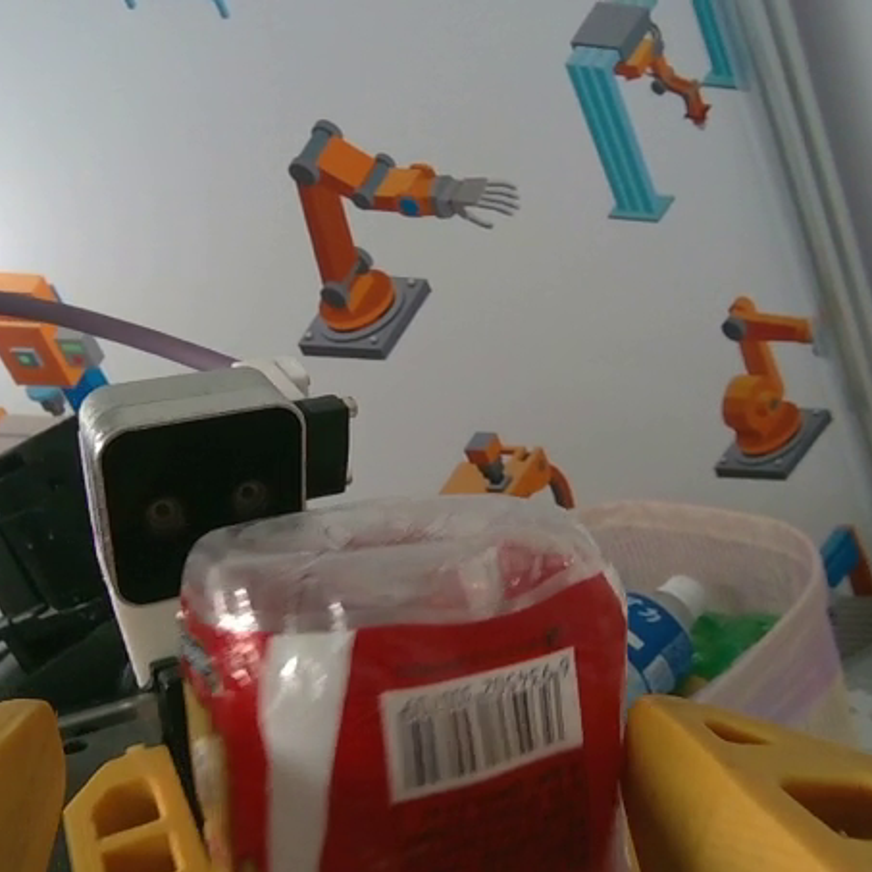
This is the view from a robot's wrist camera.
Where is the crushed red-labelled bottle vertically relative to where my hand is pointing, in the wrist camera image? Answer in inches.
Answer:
up by 0.7
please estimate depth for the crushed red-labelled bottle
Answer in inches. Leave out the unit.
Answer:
3.1
